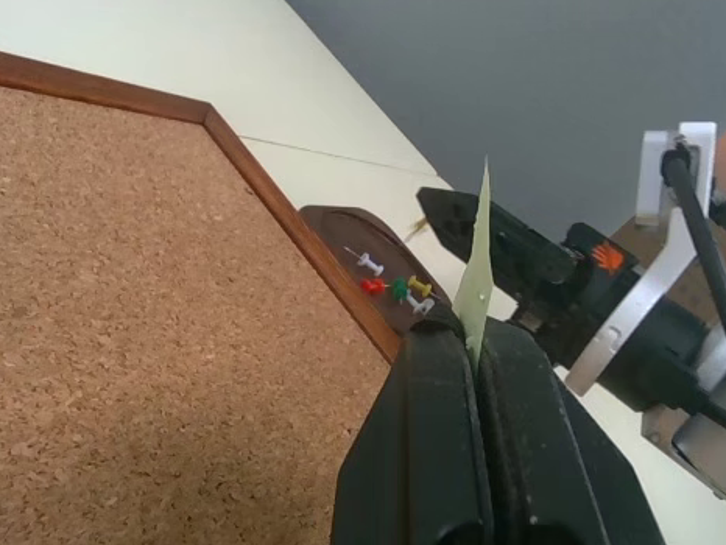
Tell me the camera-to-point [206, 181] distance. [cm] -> 26.7
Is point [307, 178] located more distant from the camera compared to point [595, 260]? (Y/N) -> Y.
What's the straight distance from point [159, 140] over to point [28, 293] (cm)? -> 11.7
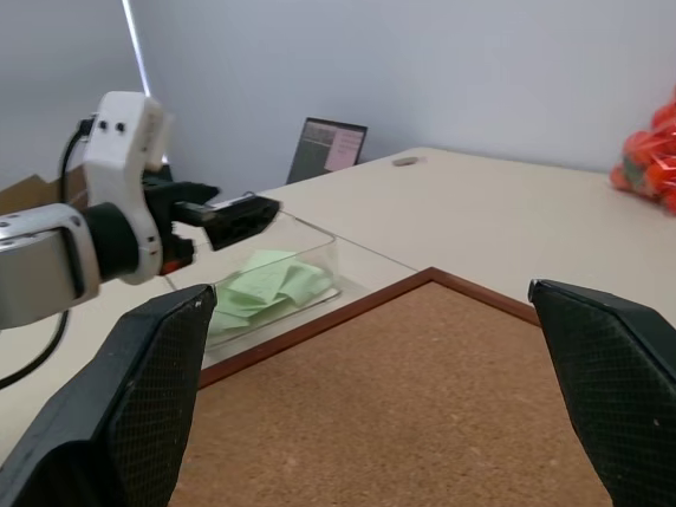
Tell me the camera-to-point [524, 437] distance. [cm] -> 24.1
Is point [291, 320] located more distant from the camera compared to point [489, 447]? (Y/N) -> Y.
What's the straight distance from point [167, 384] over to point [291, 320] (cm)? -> 32.5
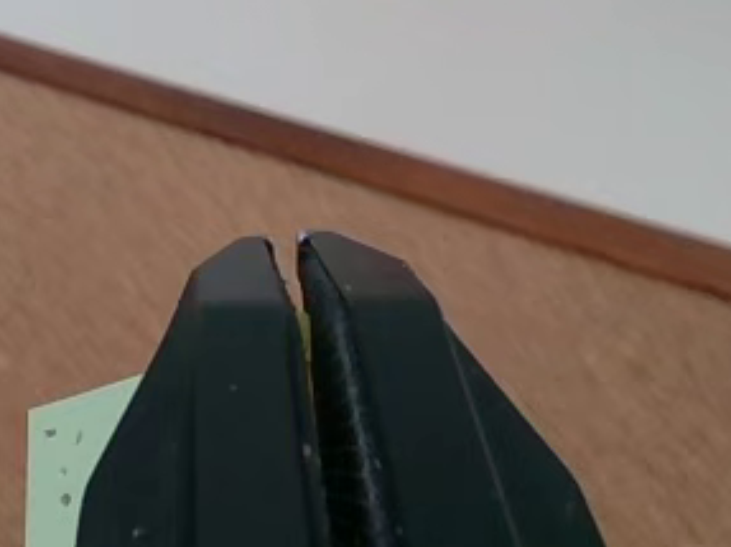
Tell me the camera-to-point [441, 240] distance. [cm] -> 23.6
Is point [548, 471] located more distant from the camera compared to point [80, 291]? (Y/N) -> N.
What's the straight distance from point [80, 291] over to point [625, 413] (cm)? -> 11.1
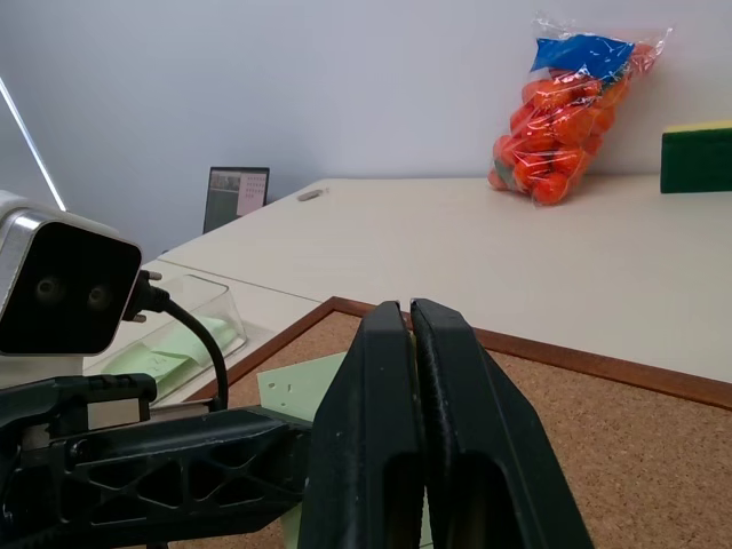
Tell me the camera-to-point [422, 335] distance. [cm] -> 8.0
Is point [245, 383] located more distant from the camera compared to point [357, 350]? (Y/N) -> Y.
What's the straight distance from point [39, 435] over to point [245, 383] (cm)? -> 21.7
